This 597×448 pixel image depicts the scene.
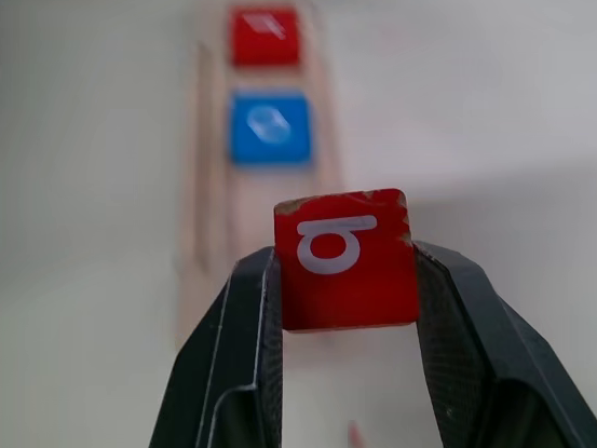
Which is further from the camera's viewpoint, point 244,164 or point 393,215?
point 244,164

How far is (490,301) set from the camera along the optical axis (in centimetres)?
6.8

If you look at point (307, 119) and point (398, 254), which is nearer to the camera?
point (398, 254)

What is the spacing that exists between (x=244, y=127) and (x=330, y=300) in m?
0.098

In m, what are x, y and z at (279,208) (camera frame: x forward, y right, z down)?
(0.107, -0.005, -0.004)

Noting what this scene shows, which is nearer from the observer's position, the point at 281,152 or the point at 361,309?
the point at 361,309

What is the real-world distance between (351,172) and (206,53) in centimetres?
8.8

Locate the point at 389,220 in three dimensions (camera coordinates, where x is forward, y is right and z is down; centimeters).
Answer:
(9.9, 2.1, -0.1)

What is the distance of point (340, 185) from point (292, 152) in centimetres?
2.3

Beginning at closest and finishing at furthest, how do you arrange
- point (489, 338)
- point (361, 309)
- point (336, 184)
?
point (489, 338) → point (361, 309) → point (336, 184)

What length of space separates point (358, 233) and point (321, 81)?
107 mm

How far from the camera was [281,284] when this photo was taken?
98 millimetres

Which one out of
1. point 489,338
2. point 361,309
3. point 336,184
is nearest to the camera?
point 489,338

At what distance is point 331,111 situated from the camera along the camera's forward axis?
177 mm

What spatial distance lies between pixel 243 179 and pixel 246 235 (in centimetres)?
2.4

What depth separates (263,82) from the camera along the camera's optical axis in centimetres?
18.4

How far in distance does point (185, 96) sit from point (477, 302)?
0.154m

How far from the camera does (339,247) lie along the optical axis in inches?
3.84

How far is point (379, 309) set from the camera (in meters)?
0.092

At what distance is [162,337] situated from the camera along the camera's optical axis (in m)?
0.140

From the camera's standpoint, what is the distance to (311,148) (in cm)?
16.8

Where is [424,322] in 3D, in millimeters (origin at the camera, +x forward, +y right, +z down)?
(90, 27, 21)

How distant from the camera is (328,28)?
198 millimetres
